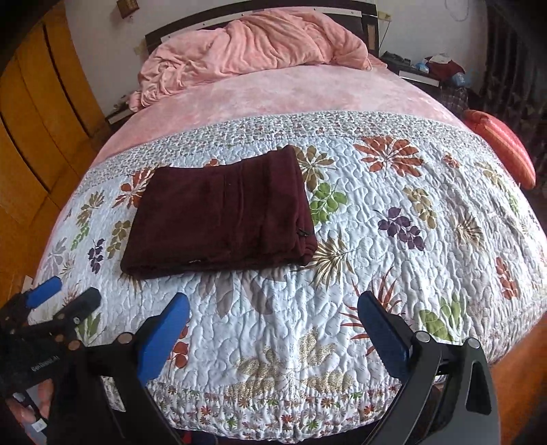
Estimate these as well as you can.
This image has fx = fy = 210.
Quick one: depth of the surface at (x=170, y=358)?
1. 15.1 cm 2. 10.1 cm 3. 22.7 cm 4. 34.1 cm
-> 3
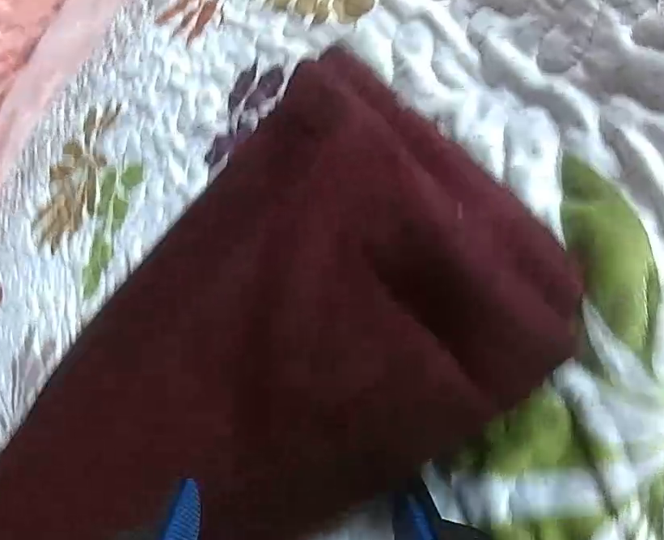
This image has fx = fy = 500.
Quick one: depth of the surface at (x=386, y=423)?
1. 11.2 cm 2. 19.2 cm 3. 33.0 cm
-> 1
